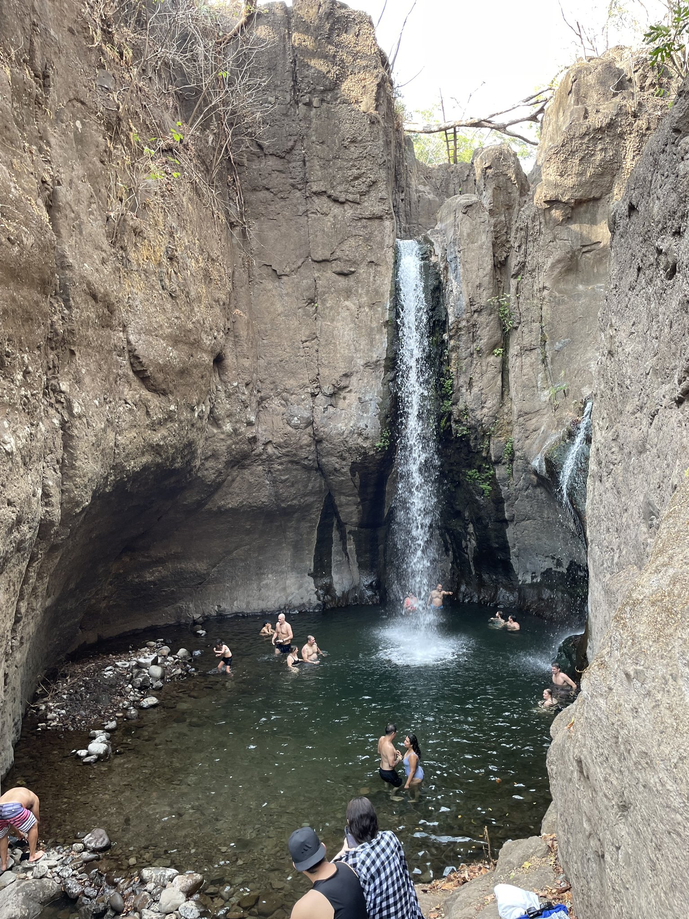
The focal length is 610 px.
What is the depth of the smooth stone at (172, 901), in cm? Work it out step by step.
Opposite edges: (159, 899), (186, 899)
Real size ~ 25.9 cm
Apparent size = 186 - 159 = 27 px
Depth = focal length * real size / apparent size = 610 * 25.9 / 27 = 585.1 cm
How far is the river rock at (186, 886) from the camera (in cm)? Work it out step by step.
Opposite edges: (177, 875), (199, 890)
Real size ~ 26.0 cm
Apparent size = sqrt((199 - 177)**2 + (890 - 875)**2) = 27 px
Depth = focal length * real size / apparent size = 610 * 26.0 / 27 = 587.4 cm
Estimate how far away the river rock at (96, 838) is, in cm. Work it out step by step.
Opposite edges: (82, 841), (111, 841)
Real size ~ 31.3 cm
Apparent size = 111 - 82 = 29 px
Depth = focal length * real size / apparent size = 610 * 31.3 / 29 = 658.4 cm
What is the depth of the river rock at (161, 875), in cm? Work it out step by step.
Opposite edges: (140, 870), (178, 874)
Real size ~ 38.1 cm
Apparent size = sqrt((178 - 140)**2 + (874 - 870)**2) = 38 px
Depth = focal length * real size / apparent size = 610 * 38.1 / 38 = 611.6 cm
